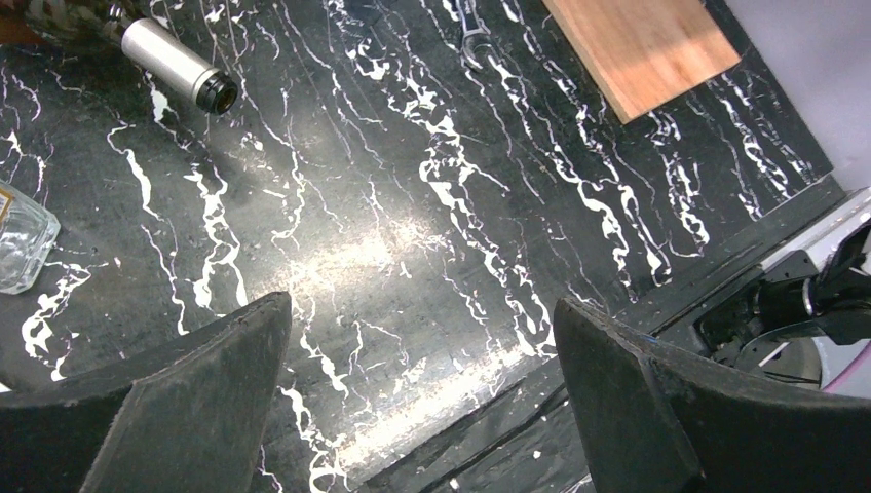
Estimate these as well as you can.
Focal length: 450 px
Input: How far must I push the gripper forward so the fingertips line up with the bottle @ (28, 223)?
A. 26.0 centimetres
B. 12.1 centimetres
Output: B.
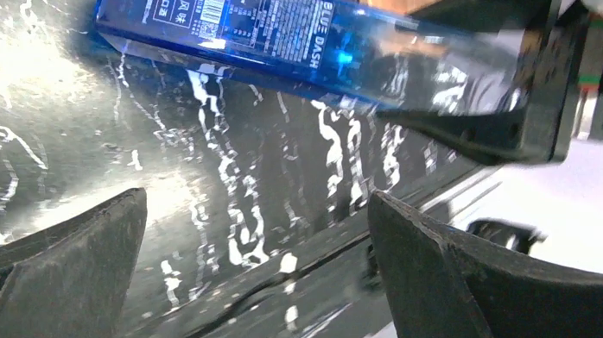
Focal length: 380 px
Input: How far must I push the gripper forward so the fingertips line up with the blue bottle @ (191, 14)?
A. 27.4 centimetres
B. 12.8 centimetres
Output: B.
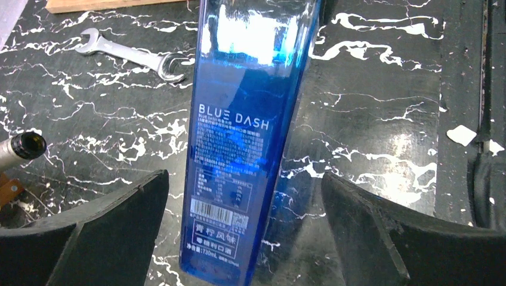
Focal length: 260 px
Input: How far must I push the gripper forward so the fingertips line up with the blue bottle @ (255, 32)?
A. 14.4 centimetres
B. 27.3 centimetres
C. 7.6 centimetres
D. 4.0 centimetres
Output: D.
